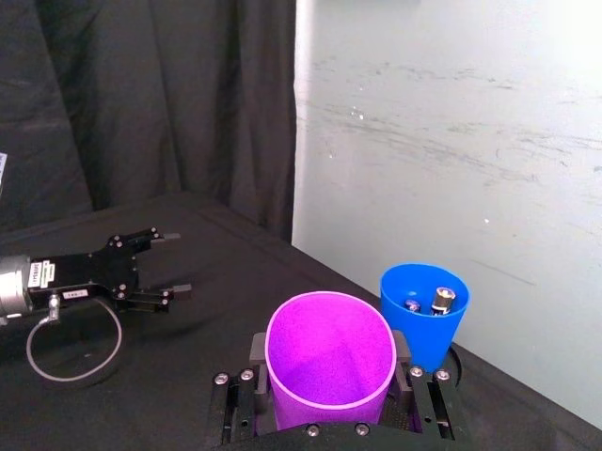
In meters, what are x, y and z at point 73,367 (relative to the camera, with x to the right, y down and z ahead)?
(-0.257, 0.161, 0.416)

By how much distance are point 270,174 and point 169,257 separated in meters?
0.423

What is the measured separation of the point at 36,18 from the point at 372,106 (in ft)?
2.074

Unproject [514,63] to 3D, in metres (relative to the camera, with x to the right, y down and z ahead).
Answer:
(0.339, -0.258, 0.580)

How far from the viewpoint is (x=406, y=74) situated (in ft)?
2.363

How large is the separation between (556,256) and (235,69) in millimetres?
741

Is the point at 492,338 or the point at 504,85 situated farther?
the point at 492,338

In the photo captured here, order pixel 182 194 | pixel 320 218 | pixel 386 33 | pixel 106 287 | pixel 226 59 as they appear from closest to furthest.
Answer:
1. pixel 106 287
2. pixel 386 33
3. pixel 226 59
4. pixel 182 194
5. pixel 320 218

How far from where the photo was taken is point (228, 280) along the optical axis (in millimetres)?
578

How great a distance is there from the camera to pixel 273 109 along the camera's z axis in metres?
0.907

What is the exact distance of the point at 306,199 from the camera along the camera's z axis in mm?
1058

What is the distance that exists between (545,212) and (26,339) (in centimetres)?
77.8

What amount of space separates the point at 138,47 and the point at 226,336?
1.934 feet

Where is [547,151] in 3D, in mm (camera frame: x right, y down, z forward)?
(392, -118, 581)

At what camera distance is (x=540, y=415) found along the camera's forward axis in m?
0.377

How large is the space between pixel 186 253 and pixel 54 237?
0.857 ft

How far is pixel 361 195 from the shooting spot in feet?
2.954

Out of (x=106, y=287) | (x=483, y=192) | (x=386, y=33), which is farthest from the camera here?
(x=386, y=33)

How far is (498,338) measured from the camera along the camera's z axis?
2.436ft

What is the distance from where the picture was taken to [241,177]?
0.965 m

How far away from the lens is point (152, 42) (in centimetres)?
72.3

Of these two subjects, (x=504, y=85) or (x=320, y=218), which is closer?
(x=504, y=85)

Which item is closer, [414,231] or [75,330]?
[75,330]
